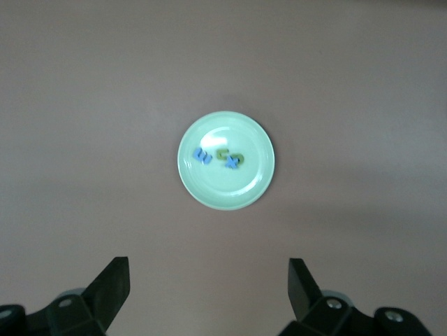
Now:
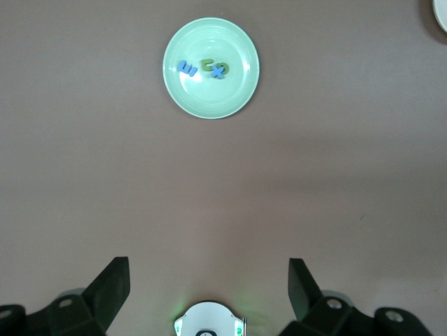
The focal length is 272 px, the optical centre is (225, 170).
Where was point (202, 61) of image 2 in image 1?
[217, 151]
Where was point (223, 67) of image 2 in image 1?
[237, 158]
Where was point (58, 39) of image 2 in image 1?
[86, 120]
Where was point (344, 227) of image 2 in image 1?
out of view
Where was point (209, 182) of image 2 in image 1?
[214, 271]
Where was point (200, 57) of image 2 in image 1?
[216, 146]
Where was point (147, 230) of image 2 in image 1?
[145, 313]
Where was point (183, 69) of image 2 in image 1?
[198, 156]
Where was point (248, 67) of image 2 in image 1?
[263, 160]
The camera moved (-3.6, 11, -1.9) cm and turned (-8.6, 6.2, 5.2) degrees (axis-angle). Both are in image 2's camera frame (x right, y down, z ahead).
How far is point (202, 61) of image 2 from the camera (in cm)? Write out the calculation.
Match in image 1: (217, 151)
Lens distortion: small
Without the rotation = (217, 151) rotated by (8.6, -6.2, -5.2) degrees = (183, 111)
Shift in y = 111 - 61 = 50 px
Pixels from centre = 111 - 170 = -59 px
Depth = (focal length * move down - pixels from centre * move ahead) / shift = (272 * 11 - (-59) * (-1.9)) / 50 = (2992 - 112.1) / 50 = 2879.9 / 50 = 57.6 cm
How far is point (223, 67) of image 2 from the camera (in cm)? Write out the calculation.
Match in image 1: (237, 158)
Lens distortion: small
Without the rotation = (237, 158) rotated by (8.6, -6.2, -5.2) degrees = (204, 117)
Shift in y = 117 - 67 = 50 px
Pixels from centre = 117 - 170 = -53 px
Depth = (focal length * move down - pixels from centre * move ahead) / shift = (272 * 11 - (-53) * (-1.9)) / 50 = (2992 - 100.7) / 50 = 2891.3 / 50 = 57.8 cm
